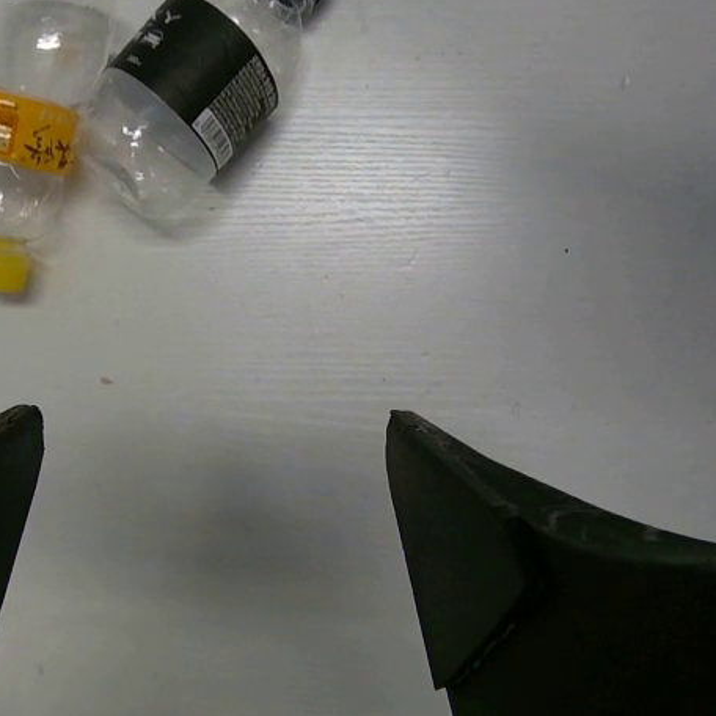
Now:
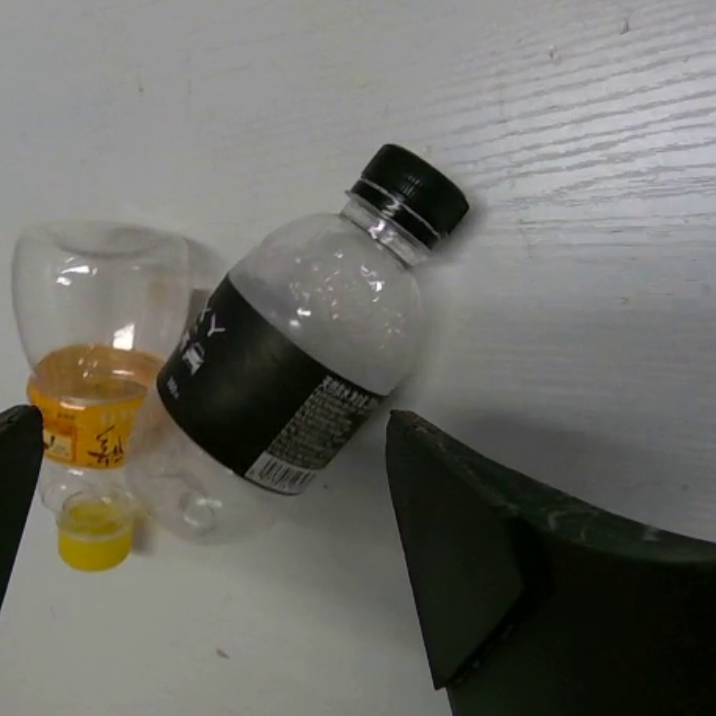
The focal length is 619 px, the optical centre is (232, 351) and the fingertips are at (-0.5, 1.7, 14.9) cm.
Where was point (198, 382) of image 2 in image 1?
[159, 52]
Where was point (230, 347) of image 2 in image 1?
[187, 27]
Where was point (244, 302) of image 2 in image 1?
out of view
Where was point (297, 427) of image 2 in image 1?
[231, 93]
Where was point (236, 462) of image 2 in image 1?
[187, 111]
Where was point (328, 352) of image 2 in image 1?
[257, 40]
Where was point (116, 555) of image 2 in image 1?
[17, 278]
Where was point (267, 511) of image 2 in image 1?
[187, 188]
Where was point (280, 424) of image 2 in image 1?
[222, 85]
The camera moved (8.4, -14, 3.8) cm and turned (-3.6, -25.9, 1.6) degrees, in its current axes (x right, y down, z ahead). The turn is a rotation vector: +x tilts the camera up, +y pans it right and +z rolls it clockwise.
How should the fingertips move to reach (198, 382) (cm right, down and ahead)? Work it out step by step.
In image 1: (159, 52)
Lens distortion: small
Corrected for the turn = (159, 52) rotated by (3.6, 25.9, -1.6) degrees = (440, -16)
Shift in y = -16 - 382 = -398 px
Pixels from centre = -16 - 351 = -367 px
Depth = (focal length × move down - pixels from centre × move ahead) / shift = (619 × (-14) - (-367) × 3.8) / (-398) = (-8666 - (-1394.6)) / (-398) = -7271.4 / (-398) = 18.3 cm
Right of the camera = (x - centre x) × depth / focal length = (198 - 232) × 18.3 / 619 = -1.0 cm
Down from the camera = (y - centre y) × depth / focal length = (382 - 351) × 18.3 / 619 = 0.9 cm
Offset = (right, down, depth) - fingertips = (-1.0, 0.9, 18.3) - (-0.5, 1.7, 14.9) = (-0.5, -0.8, 3.4) cm
Would the fingertips close on that exact spot? no
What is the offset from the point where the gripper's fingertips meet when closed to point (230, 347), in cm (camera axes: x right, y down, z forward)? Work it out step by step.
In image 1: (187, 27)
Lens distortion: small
Corrected for the turn = (187, 27) rotated by (3.6, 25.9, -1.6) degrees = (472, -53)
Shift in y = -53 - 347 = -400 px
Pixels from centre = -53 - 351 = -404 px
Depth = (focal length × move down - pixels from centre × move ahead) / shift = (619 × (-14) - (-404) × 3.8) / (-400) = (-8666 - (-1535.2)) / (-400) = -7130.8 / (-400) = 17.8 cm
Right of the camera = (x - centre x) × depth / focal length = (230 - 232) × 17.8 / 619 = -0.1 cm
Down from the camera = (y - centre y) × depth / focal length = (347 - 351) × 17.8 / 619 = -0.1 cm
Offset = (right, down, depth) - fingertips = (-0.1, -0.1, 17.8) - (-0.5, 1.7, 14.9) = (0.4, -1.8, 2.9) cm
Would the fingertips close on that exact spot? no
